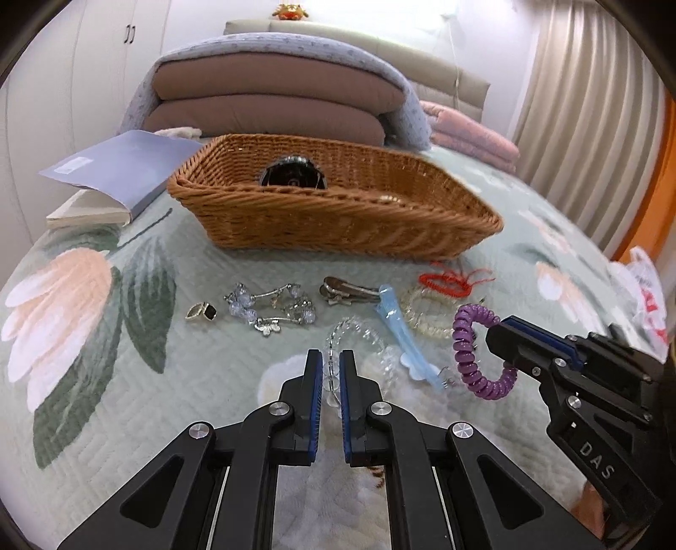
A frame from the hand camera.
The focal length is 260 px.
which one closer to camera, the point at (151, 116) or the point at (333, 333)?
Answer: point at (333, 333)
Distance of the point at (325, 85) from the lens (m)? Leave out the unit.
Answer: 0.477
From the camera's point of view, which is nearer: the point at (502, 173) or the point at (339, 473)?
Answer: point at (339, 473)
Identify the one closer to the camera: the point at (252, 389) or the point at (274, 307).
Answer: point at (252, 389)
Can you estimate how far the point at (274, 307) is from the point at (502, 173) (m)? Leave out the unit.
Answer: 1.498
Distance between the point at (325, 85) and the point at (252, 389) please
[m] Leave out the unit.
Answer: 0.638
